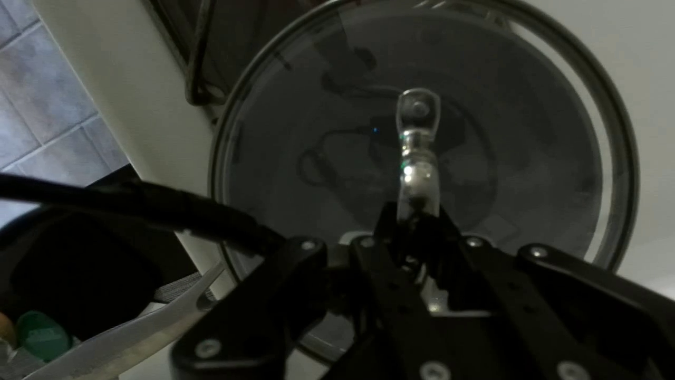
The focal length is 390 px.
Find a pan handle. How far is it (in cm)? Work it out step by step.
Location: (132, 335)
Endpoints: (124, 323), (145, 359)
Span in the image = sqrt((145 - 124)**2 + (359 - 323)**2) = 42 px
True span ~ 2.3 cm
Depth = focal length * true span / span in the image = 390 * 2.3 / 42 = 21.4 cm
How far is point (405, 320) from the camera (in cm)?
8.4
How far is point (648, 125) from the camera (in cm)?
27.1
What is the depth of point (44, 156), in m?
1.280
